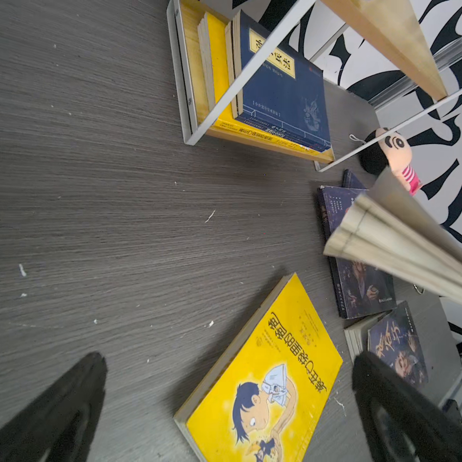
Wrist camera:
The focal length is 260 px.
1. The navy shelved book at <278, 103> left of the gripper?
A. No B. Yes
A
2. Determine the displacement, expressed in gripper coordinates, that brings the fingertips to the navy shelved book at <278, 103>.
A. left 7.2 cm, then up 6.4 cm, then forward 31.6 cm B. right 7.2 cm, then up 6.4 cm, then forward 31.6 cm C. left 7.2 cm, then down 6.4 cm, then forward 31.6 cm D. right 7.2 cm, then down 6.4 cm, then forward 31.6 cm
B
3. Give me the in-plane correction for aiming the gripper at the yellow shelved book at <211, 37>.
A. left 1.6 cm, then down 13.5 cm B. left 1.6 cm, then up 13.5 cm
B
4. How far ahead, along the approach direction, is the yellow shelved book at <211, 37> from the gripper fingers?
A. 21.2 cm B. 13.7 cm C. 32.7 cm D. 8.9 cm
C
